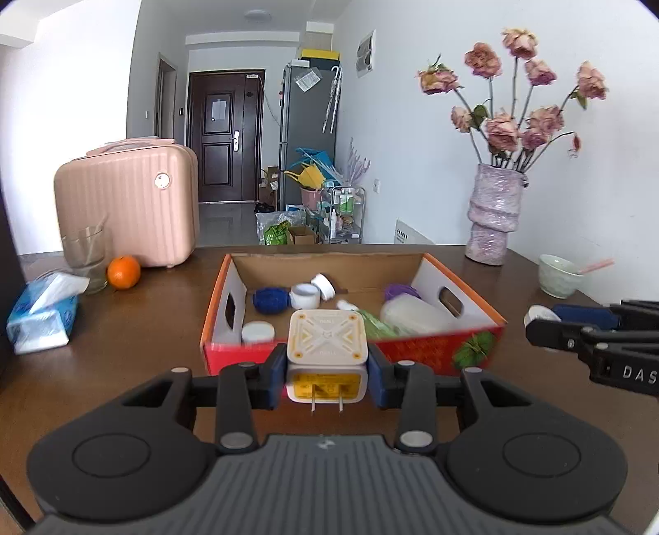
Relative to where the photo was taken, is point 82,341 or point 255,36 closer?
point 82,341

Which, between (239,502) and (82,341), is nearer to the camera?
(239,502)

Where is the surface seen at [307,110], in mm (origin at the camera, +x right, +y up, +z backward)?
(-204, 1640, -2745)

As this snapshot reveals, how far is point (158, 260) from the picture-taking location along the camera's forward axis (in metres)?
0.525

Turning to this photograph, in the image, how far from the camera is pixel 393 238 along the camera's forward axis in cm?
175.0

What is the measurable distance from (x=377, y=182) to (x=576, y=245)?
1499 mm

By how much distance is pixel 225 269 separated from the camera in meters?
0.397

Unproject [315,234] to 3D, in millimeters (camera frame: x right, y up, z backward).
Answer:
(-98, 320, -2430)

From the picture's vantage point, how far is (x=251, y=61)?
3719mm

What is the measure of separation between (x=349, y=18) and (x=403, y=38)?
1.453m

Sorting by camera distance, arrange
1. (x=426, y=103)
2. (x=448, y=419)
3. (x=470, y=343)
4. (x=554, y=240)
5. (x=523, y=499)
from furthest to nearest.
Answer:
(x=426, y=103), (x=554, y=240), (x=470, y=343), (x=448, y=419), (x=523, y=499)

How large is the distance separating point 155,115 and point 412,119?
2950 mm

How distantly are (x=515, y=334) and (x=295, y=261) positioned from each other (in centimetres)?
36.5

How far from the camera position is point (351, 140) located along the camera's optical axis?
245.5cm

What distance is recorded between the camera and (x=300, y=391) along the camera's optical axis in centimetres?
13.1

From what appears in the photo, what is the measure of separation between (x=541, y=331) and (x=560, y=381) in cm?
24.8

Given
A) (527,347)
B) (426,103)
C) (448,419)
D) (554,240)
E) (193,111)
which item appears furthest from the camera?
(193,111)

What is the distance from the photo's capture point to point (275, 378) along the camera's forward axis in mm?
107

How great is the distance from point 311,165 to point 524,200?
2188mm

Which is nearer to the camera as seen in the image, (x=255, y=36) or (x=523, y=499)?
(x=523, y=499)

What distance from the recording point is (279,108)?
161.00 inches

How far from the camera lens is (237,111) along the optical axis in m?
4.058

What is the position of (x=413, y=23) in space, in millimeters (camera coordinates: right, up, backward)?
(468, 1367, -1205)
